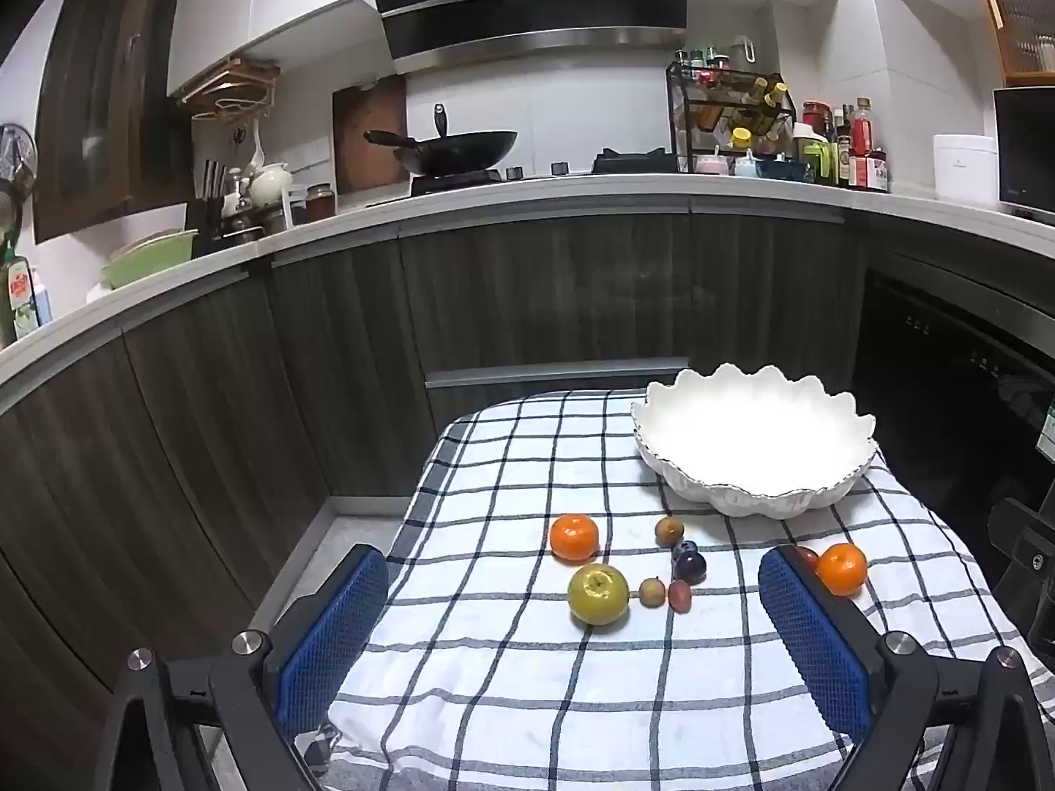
Q: How broad is the green apple? Answer in mm.
A: Approx. 45 millimetres
Q: Can you tell how far the wok is from the camera? Answer in mm.
A: Approx. 897 millimetres
Q: How far are the wok at (446, 155) and the white scalloped bowl at (771, 445) from each other? Answer in mm.
A: Approx. 931 millimetres
